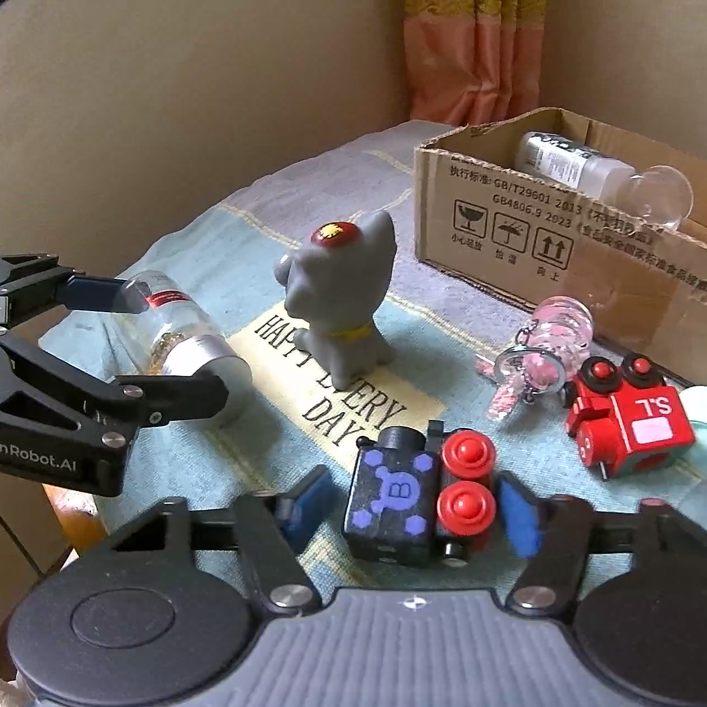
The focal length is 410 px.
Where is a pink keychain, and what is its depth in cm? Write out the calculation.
Pixel: (545, 344)
Opposite edges: (509, 345), (572, 379)
Span in pixels = sqrt((572 - 509)^2 + (379 - 345)^2) = 72 px
True span ≈ 3.2 cm
Distance from the camera = focal length * true span / span in pixels = 410 * 3.2 / 72 = 18.2 cm
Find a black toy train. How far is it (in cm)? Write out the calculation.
Pixel: (423, 499)
Opposite edges: (349, 492), (493, 494)
Span in pixels = sqrt((493 - 349)^2 + (494 - 492)^2) = 144 px
True span ≈ 4.7 cm
Distance from the camera = focal length * true span / span in pixels = 410 * 4.7 / 144 = 13.4 cm
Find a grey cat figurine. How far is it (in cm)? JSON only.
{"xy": [340, 299], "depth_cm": 16.2}
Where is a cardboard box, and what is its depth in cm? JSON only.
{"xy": [622, 260], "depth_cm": 17.5}
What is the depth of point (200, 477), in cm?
16.0
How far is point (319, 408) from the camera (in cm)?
18.7
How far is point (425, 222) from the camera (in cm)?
23.1
